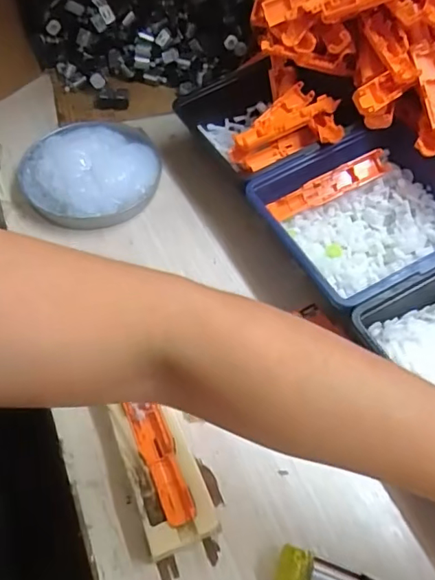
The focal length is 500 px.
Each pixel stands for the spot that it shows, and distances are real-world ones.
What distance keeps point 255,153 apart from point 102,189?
0.505 ft

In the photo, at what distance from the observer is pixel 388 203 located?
0.463 m

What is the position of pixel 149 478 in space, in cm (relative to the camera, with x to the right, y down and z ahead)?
(-4.6, 11.9, 34.3)

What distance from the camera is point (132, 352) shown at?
0.207m

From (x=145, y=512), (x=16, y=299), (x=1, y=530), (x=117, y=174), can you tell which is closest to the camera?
(x=16, y=299)

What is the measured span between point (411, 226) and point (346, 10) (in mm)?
205

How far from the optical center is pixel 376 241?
44.8cm

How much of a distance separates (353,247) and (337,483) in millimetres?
185

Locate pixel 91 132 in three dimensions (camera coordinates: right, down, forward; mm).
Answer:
(-140, -175, 524)

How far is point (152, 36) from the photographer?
22.63 inches

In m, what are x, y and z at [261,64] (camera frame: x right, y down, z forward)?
(0.048, -0.249, 0.525)

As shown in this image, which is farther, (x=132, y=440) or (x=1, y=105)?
(x=1, y=105)

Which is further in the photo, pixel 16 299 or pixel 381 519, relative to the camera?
pixel 381 519

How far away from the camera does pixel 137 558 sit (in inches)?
13.37

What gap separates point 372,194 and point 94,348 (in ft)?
1.141

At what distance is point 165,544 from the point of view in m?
0.325

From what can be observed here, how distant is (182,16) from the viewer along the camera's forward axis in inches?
22.98

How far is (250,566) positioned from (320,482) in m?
0.070

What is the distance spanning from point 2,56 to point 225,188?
0.364 m

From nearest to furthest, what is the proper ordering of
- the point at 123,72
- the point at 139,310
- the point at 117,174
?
the point at 139,310
the point at 117,174
the point at 123,72

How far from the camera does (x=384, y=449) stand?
9.15 inches

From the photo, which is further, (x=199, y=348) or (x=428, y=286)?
(x=428, y=286)

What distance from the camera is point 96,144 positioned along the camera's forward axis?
1.663 ft
